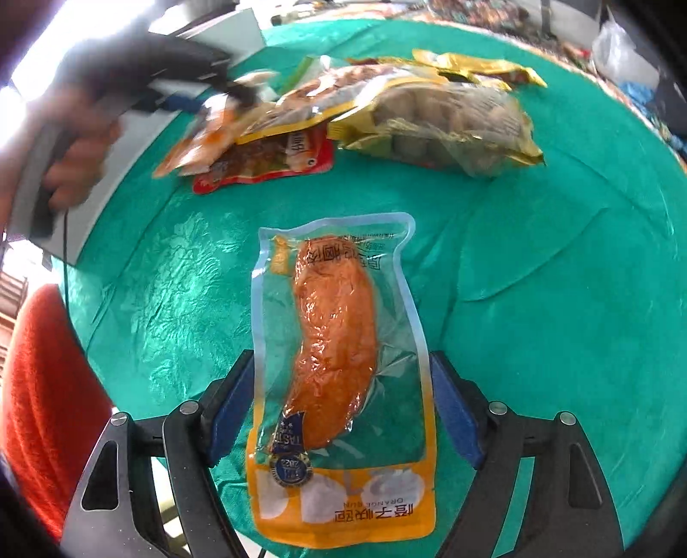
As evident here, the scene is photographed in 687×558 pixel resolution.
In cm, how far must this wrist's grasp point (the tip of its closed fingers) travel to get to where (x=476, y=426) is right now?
7.6

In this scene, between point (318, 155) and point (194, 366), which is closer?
point (194, 366)

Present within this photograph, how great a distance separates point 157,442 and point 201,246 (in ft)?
0.60

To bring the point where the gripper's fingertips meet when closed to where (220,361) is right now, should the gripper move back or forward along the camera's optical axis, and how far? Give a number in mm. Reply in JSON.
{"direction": "forward", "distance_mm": 40}

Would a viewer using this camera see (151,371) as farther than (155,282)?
No

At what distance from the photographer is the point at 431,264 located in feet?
0.56

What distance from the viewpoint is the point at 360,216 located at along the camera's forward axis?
0.18 m

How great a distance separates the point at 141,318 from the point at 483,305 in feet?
0.92

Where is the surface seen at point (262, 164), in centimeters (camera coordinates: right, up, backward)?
(-6.8, 10.6, -21.4)

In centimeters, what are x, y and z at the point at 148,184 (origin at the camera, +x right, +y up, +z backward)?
(-24.8, 12.8, -26.3)

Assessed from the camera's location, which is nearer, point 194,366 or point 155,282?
point 194,366

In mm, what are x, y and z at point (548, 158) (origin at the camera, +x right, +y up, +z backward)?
(218, 130, -188)

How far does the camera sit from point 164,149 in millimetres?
278

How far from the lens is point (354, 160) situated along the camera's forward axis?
21.3 cm

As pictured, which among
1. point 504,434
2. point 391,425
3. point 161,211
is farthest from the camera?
point 161,211

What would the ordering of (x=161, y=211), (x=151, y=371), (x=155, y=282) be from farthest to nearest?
(x=161, y=211)
(x=155, y=282)
(x=151, y=371)

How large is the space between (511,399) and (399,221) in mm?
142

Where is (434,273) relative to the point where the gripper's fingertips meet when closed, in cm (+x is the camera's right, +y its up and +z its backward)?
(6.2, 4.3, -3.9)

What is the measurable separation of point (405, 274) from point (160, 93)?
0.768 ft

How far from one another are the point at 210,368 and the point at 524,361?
0.712 ft

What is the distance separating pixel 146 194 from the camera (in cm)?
25.7

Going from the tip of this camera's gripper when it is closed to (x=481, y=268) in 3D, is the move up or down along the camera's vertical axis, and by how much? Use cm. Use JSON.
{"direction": "up", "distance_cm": 4.7}

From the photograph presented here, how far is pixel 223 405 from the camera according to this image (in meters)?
0.08

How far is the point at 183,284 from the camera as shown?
0.647 feet

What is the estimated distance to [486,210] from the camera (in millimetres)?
178

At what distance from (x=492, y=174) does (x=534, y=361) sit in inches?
5.90

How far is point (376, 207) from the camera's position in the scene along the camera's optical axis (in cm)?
19.3
